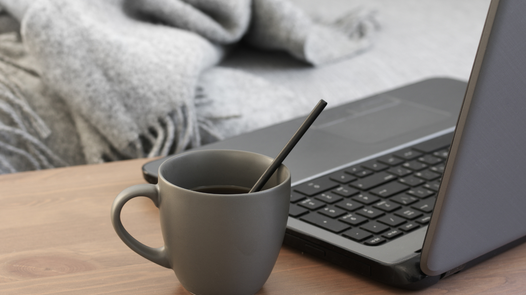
### What's the distance to the mug handle at <125, 235> from the camera position?
525 millimeters.

### What's the distance to the laptop keyboard at <376, 194> from the camera position?
628 millimeters.

### What's the distance to the black key at <326, 222> from the camera position?
591 millimeters.

### What's the distance to the spot at pixel <90, 99> from the camera position?
933 millimeters.

### What's the distance to the spot at pixel <451, 172> from the camera position?
490 millimeters.

